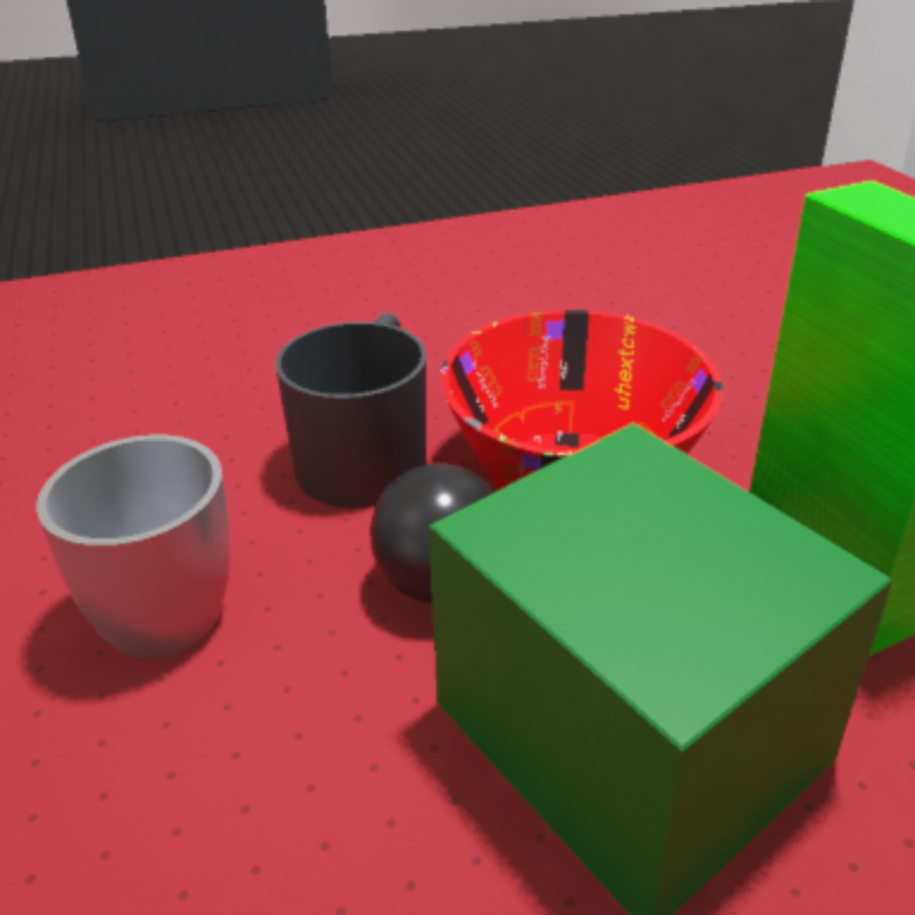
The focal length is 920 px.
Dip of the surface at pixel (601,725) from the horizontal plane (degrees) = 90
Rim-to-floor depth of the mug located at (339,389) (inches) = 2.4
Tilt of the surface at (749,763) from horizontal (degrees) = 90
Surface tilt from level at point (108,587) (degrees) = 87
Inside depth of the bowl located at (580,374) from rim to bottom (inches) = 2.3
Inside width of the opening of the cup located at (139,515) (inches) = 2.3
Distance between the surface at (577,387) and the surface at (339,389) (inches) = 4.9
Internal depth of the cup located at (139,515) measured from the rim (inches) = 2.3
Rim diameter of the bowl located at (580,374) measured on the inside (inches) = 4.8
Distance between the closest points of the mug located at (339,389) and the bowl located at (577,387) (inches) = 0.3
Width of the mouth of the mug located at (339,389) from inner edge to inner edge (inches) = 2.6
